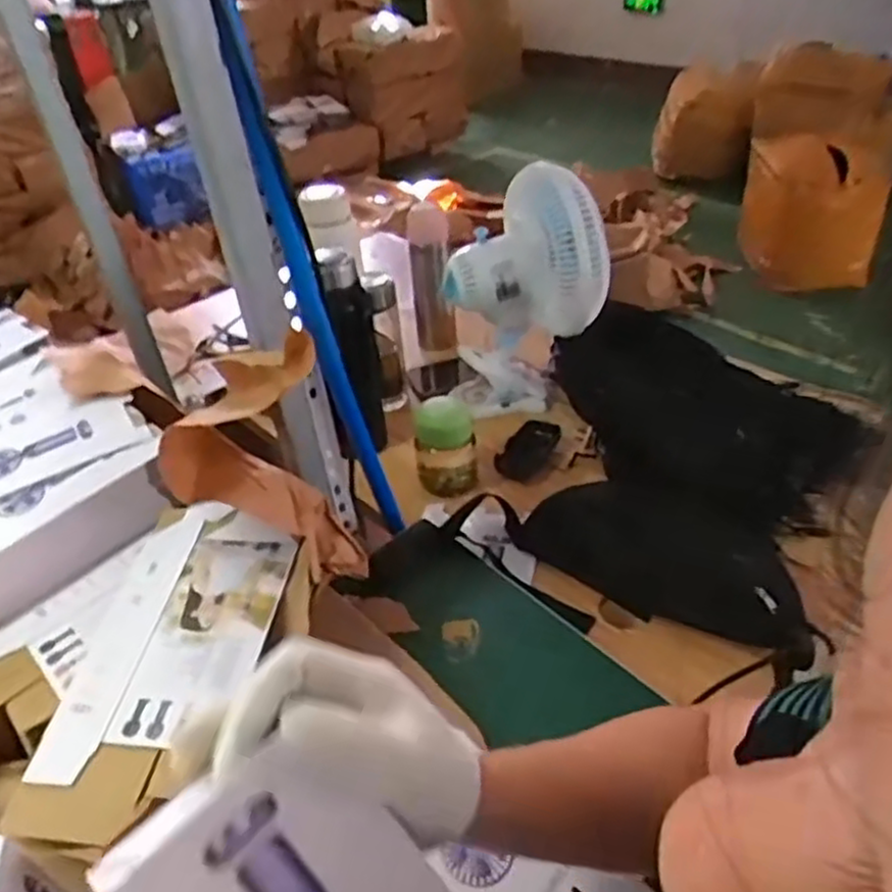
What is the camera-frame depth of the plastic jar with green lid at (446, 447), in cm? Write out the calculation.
Edge pixels: (442, 395), (447, 497)
Actual size parallel to the image plane ≈ 12.4 cm
Size in the image = √((447 − 442)² + (497 − 395)²) = 102 px
Focal length ≈ 750 px
Distance from the camera = focal length × actual size / size in the image = 750 × 12.4 / 102 = 91.2 cm
